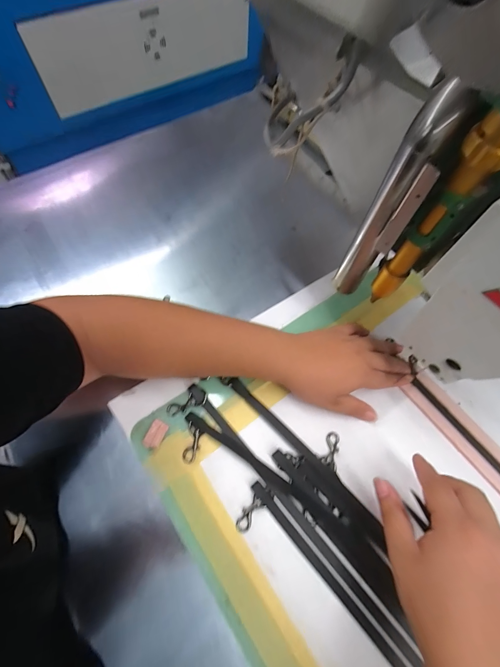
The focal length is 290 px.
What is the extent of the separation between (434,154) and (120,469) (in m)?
0.417

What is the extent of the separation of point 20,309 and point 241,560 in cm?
33.0

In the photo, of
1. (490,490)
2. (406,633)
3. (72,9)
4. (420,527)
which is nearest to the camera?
(420,527)

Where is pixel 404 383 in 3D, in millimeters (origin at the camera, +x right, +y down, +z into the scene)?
(194, 64, 372)

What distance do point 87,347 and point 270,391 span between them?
0.217 m

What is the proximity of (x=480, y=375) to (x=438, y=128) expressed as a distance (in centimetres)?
20.0

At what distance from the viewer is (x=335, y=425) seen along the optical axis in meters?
0.359

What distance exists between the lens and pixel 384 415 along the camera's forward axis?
1.211ft

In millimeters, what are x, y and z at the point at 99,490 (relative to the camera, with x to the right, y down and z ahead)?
(-167, 176, 311)

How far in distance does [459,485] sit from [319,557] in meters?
0.157

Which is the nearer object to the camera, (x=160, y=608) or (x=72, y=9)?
(x=160, y=608)

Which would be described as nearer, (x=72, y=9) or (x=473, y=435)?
(x=473, y=435)

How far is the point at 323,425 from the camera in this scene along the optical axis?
0.357 meters

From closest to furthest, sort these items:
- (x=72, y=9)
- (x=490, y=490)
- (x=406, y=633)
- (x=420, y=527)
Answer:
1. (x=420, y=527)
2. (x=406, y=633)
3. (x=490, y=490)
4. (x=72, y=9)

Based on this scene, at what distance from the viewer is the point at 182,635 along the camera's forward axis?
0.873 ft

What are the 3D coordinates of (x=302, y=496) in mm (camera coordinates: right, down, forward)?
(57, 181, 315)

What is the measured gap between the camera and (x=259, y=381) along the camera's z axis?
0.378m

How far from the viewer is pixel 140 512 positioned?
30.5 centimetres

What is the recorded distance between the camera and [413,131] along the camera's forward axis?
0.742 ft

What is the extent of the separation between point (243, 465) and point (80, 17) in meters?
1.703

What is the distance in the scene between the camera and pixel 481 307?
0.725 feet

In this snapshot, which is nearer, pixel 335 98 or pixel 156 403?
pixel 335 98

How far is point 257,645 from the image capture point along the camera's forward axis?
0.259m
